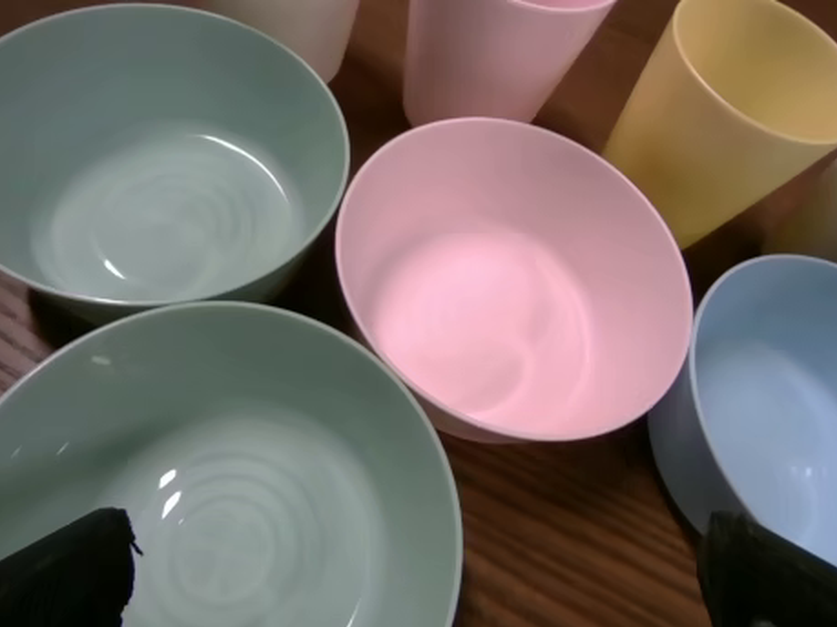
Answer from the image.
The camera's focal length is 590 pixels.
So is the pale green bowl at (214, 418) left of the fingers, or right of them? left
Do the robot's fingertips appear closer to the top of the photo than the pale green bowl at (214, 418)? no
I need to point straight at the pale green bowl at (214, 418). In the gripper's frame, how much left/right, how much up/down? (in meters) left 0.066 meters, down 0.037 meters
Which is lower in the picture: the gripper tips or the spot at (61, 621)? the spot at (61, 621)
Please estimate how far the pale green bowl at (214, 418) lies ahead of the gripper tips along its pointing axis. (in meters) ~0.087 meters
